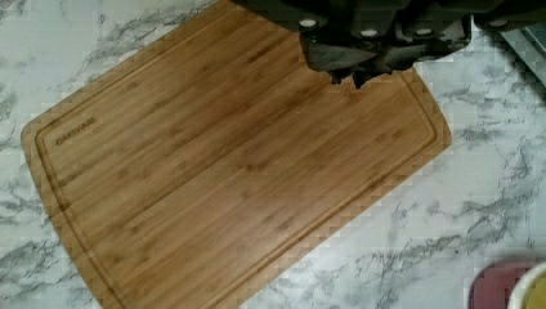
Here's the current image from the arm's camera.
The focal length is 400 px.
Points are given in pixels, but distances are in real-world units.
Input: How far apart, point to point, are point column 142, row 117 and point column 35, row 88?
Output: 5.5 in.
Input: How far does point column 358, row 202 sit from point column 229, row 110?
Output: 6.9 in.
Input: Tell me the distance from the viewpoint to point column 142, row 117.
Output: 17.6 in.
